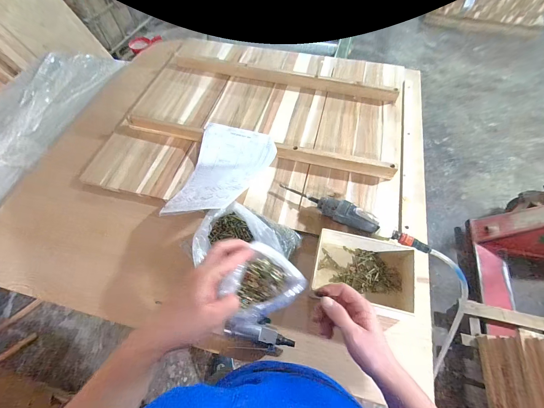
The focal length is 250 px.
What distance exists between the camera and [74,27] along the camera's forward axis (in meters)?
1.503

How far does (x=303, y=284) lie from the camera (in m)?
0.345

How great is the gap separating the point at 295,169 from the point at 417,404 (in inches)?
20.42

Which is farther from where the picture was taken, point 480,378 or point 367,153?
point 480,378

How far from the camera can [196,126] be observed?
76.6 centimetres

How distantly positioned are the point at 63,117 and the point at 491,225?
197.1cm

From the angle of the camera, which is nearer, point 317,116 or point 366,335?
point 366,335

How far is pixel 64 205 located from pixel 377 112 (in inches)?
36.30

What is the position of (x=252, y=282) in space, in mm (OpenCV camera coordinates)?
(-27, 111, 358)

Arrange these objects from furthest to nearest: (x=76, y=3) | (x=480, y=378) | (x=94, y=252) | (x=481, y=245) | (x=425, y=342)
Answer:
(x=76, y=3)
(x=481, y=245)
(x=480, y=378)
(x=94, y=252)
(x=425, y=342)

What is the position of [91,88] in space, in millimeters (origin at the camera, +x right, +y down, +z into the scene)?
(-724, -463, 1023)

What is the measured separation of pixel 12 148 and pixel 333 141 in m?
1.033

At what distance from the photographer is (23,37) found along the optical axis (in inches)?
52.83

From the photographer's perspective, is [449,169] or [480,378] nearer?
[480,378]

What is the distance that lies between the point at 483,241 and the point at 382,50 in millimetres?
1867

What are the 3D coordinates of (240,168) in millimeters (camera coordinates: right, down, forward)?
(-80, -90, 640)

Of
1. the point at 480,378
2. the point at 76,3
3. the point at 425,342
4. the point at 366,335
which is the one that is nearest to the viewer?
the point at 366,335

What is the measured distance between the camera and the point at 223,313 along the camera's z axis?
0.880 ft

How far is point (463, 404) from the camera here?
39.95 inches

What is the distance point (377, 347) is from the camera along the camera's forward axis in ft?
1.030

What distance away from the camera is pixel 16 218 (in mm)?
641

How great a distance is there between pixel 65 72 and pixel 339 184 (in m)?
1.249

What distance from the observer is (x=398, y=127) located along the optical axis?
74.6cm
